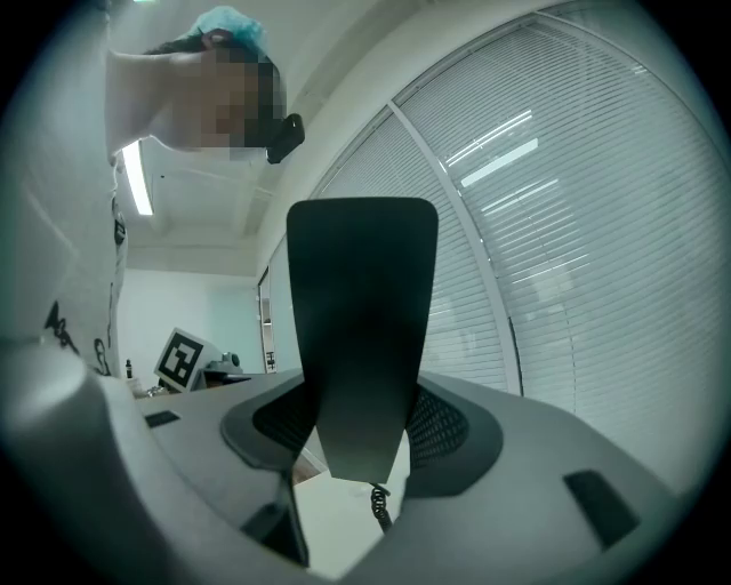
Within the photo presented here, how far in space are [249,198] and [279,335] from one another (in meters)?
2.086

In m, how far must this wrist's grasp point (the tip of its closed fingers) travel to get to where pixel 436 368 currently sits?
0.532

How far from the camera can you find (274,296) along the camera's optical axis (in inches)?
71.07

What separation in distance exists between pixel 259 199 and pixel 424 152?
103.56 inches

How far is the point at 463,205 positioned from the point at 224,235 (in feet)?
11.850

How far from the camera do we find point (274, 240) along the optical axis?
76.75 inches

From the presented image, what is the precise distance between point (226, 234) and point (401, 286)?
3.717 m

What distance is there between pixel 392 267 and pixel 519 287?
0.481 m

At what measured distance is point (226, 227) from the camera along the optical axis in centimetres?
250.1

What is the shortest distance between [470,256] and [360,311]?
0.516 meters

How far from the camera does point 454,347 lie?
494 mm

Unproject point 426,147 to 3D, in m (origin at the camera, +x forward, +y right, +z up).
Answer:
(0.543, 0.235, 0.549)

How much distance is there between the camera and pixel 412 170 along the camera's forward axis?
2.011 ft

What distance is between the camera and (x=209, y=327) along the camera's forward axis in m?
2.007

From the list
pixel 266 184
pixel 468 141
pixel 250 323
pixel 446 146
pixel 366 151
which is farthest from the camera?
pixel 250 323

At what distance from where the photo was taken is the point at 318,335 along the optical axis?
3.10 inches

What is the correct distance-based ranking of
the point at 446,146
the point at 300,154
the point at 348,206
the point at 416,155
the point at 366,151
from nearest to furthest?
the point at 348,206, the point at 446,146, the point at 416,155, the point at 366,151, the point at 300,154

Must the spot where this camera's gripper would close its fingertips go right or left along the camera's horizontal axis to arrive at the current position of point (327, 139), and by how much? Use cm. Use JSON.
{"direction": "left", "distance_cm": 32.2}

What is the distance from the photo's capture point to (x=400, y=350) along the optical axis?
0.078 metres

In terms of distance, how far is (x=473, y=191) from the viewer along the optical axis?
0.445 metres

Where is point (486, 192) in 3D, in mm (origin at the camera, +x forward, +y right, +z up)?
(417, 358, 288)

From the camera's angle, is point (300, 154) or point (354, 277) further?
point (300, 154)

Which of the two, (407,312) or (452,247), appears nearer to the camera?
(407,312)

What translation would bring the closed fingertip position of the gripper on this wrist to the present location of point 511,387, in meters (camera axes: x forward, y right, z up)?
(0.234, 0.391, -0.211)

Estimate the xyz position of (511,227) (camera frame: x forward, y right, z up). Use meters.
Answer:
(0.373, 0.392, 0.165)

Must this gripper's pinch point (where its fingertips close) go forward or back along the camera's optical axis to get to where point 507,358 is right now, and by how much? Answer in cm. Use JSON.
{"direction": "forward", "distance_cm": 25.7}

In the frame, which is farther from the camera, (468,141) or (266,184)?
(266,184)
